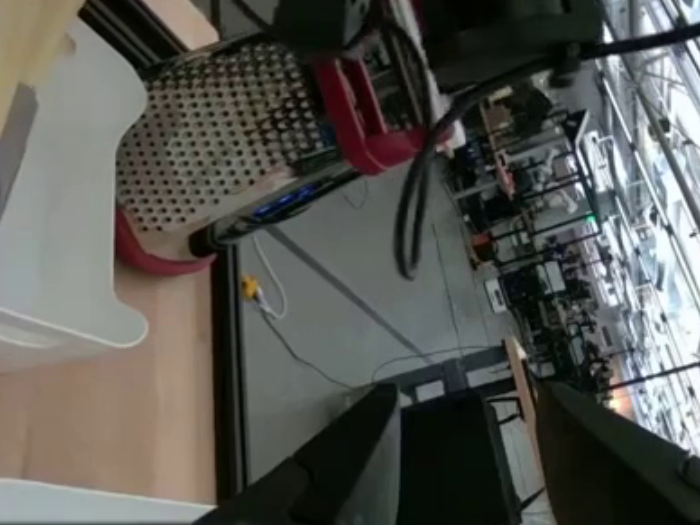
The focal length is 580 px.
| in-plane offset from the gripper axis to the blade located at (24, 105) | 0.216 m left, 0.048 m up. |
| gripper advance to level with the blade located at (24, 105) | 0.228 m. |
